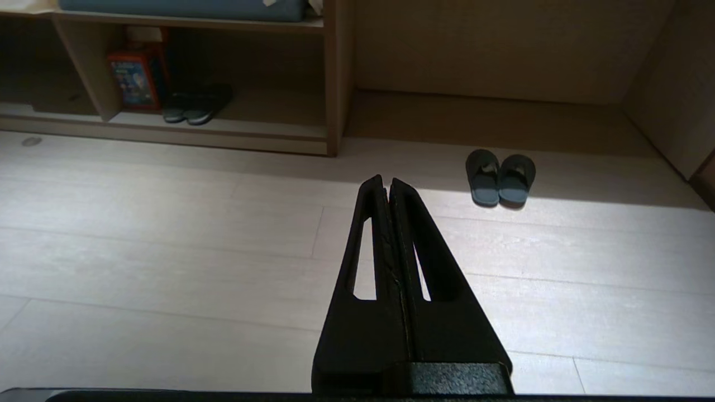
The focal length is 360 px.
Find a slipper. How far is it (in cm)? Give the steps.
Position in the image: (482, 162)
Edges: (467, 178), (497, 178)
Apparent size = 497 - 467 = 30 px
Real size ≈ 9.6 cm
Distance = focal length × real size / apparent size = 360 × 9.6 / 30 = 115.2 cm
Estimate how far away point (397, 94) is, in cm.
159.8
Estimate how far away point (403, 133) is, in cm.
136.9
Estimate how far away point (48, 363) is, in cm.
71.2
